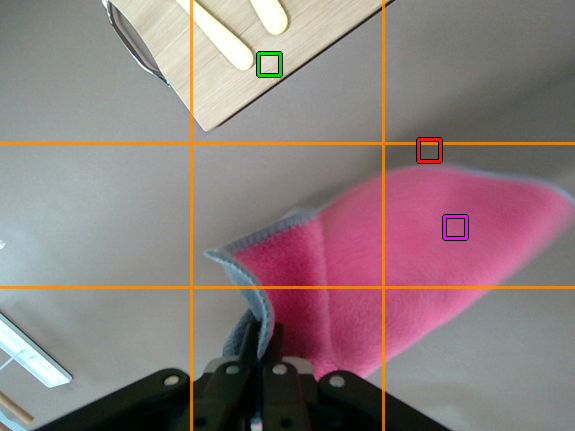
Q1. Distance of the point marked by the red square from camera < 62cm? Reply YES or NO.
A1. YES

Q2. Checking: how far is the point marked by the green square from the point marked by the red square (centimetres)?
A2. 18.0cm

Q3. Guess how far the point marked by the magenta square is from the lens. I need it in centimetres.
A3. 26.2cm

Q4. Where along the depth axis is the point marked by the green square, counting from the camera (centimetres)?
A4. 33.8cm

